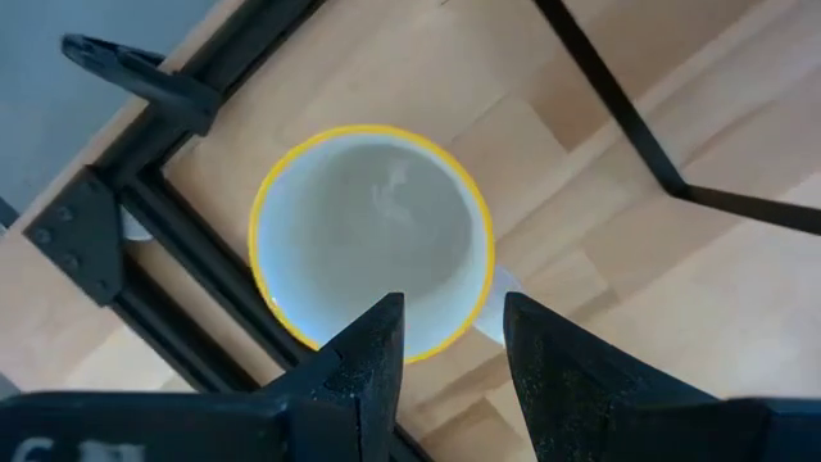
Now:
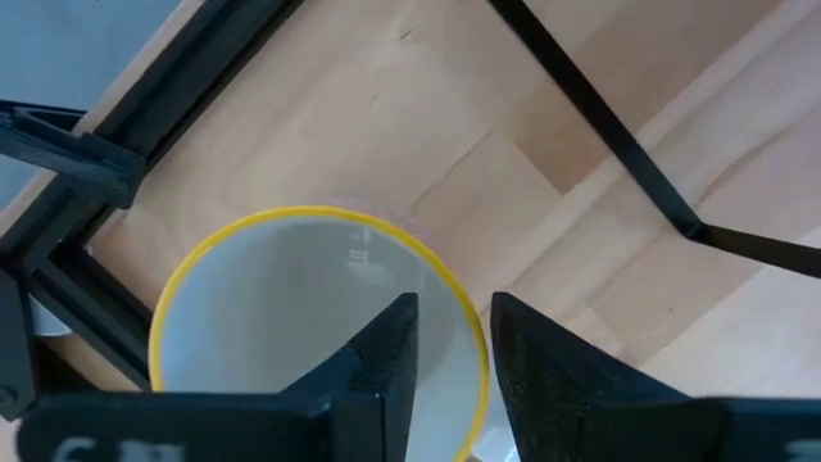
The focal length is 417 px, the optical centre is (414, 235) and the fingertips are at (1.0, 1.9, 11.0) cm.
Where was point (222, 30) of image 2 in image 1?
out of view
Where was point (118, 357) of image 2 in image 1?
[192, 265]
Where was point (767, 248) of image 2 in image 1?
[747, 204]
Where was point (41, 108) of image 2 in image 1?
[134, 50]
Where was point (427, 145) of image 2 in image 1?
[455, 102]
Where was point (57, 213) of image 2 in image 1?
[146, 137]
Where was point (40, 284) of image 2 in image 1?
[129, 196]
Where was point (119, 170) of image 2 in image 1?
[201, 103]
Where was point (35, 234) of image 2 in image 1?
[127, 154]
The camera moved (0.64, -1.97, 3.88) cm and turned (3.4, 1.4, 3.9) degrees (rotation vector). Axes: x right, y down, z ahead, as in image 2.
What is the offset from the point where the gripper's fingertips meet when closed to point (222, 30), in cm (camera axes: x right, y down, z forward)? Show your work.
Match in image 1: out of view, so can't triangulate
Estimated depth ≈ 17.8 cm
Right of the camera ≈ -8.3 cm
Down from the camera ≈ -8.9 cm
Offset = (right, down, depth) - fingertips = (-8.3, -8.9, 17.8) - (1.0, 1.9, 11.0) = (-9.3, -10.8, 6.8) cm
Between the fingers? no
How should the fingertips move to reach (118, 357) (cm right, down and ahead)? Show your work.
Match in image 1: (192, 265)
Lens distortion: small
Without the rotation = (192, 265) rotated by (-3.4, -1.4, -3.9) degrees = (181, 306)
Shift in x = 181 - 118 = 63 px
Pixels from centre = 181 - 414 = -233 px
Depth = (focal length × move right - pixels from centre × move ahead) / shift = (417 × 0.64 - (-233) × 3.88) / 63 = (266.88 - (-904.04)) / 63 = 1170.92 / 63 = 18.6 cm
Right of the camera ≈ -13.4 cm
Down from the camera ≈ 5.5 cm
Offset = (right, down, depth) - fingertips = (-13.4, 5.5, 18.6) - (1.0, 1.9, 11.0) = (-14.4, 3.6, 7.6) cm
Between the fingers? no
